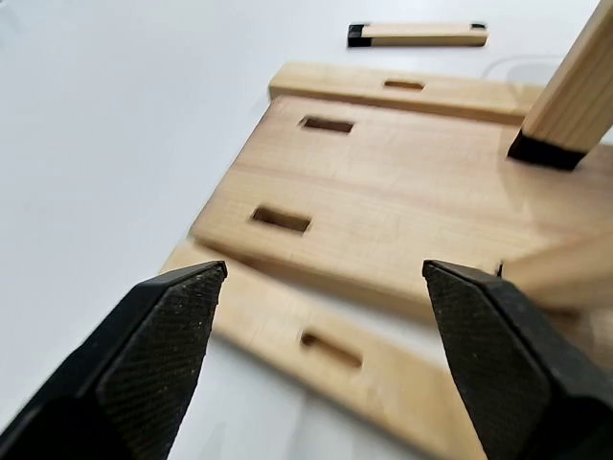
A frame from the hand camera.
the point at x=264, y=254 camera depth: 16 cm
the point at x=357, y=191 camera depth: 18 cm
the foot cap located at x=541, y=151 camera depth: 18 cm
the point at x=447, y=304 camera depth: 8 cm
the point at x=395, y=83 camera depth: 23 cm
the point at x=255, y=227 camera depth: 17 cm
